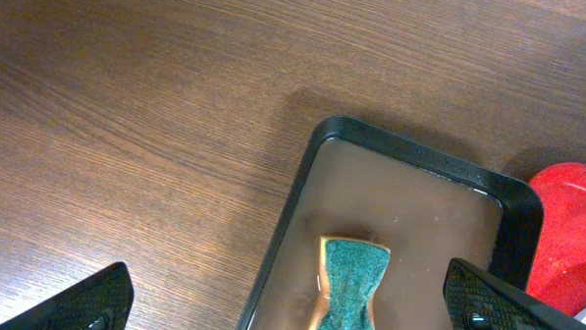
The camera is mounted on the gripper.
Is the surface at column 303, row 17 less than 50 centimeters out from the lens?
Yes
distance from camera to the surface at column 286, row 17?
32.3 centimeters
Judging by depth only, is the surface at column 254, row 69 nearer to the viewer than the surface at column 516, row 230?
No
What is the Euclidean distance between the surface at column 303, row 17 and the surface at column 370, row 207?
20.1 centimeters
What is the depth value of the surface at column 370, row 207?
28.2 centimeters
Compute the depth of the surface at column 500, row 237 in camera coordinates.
27.3 centimeters
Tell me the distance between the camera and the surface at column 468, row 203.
28.2 centimeters
